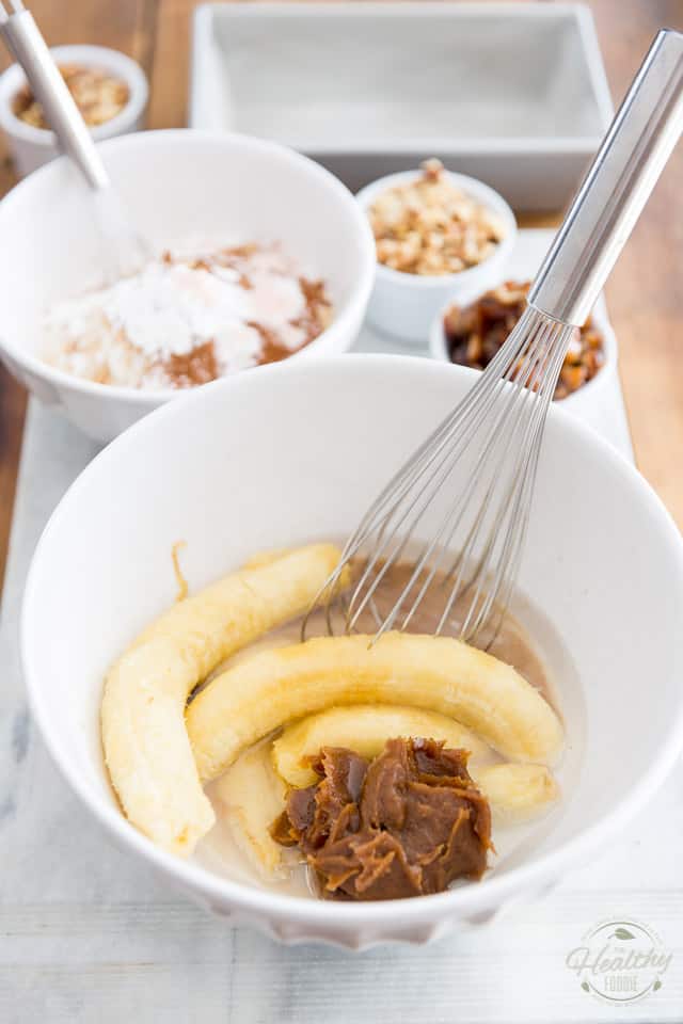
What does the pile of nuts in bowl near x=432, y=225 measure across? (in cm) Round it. About 7 centimetres.
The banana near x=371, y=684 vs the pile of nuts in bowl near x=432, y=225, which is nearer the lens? The banana.
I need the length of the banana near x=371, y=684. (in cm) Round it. About 14 centimetres.
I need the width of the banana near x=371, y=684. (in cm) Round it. About 3 centimetres.
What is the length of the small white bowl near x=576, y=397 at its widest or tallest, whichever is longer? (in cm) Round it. About 9 centimetres.
